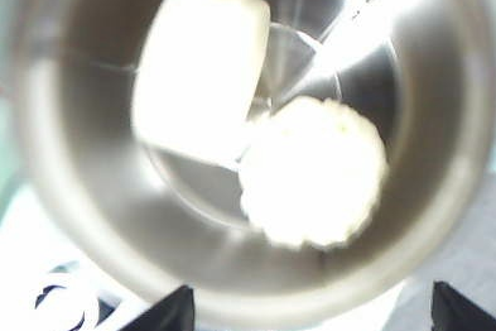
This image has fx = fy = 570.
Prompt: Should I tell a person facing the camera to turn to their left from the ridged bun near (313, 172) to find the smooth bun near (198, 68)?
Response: No.

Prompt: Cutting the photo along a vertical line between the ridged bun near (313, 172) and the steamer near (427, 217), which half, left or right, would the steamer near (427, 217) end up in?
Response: Right.

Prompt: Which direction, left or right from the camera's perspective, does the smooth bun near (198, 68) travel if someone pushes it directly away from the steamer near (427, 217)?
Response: Left.

